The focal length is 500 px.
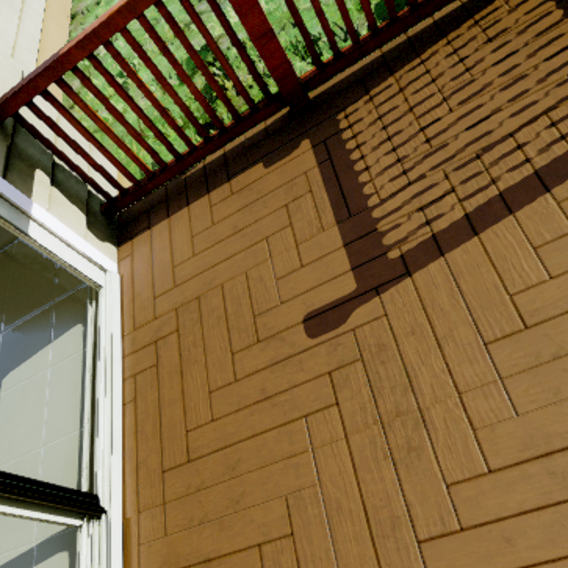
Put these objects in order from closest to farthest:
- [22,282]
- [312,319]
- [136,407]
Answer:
[312,319], [136,407], [22,282]

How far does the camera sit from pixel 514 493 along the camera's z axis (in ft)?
4.69

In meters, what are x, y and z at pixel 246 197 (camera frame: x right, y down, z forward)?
(-0.20, -0.43, 2.82)

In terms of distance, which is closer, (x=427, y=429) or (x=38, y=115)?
(x=427, y=429)

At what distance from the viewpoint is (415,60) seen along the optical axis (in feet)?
8.94

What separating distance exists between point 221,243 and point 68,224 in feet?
2.86

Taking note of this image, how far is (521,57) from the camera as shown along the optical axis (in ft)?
7.82

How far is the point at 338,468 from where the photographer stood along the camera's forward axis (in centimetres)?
173

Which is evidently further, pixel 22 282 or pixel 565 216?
pixel 22 282

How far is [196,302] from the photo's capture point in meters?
2.58

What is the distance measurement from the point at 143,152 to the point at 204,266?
1880mm

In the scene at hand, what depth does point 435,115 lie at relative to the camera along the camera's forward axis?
8.04 feet

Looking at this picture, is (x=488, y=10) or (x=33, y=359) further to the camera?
(x=33, y=359)

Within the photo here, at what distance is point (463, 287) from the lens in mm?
1899

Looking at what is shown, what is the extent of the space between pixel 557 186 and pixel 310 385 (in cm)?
119

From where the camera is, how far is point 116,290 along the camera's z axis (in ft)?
9.53

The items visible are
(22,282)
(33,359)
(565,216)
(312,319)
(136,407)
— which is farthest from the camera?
(22,282)

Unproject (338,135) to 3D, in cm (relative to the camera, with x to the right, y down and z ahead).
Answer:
(28, -72, 271)

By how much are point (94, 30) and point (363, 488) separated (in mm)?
2323

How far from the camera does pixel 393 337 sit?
193 centimetres

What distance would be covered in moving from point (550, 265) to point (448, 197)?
533mm

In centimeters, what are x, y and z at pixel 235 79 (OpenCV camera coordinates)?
(-25, -102, 281)

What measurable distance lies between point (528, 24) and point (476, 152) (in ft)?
2.34
